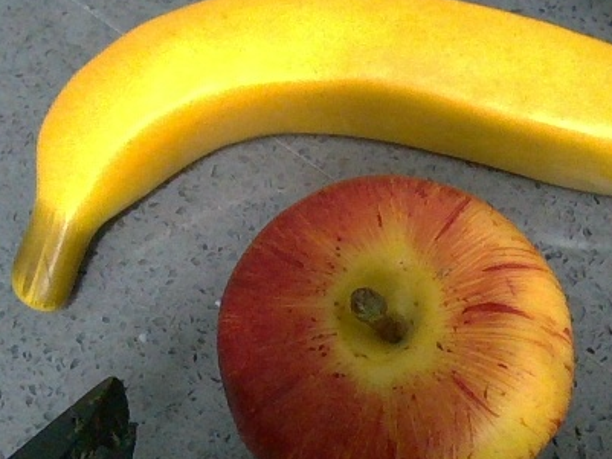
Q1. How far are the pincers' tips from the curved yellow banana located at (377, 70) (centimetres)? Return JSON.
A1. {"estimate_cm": 8.4}

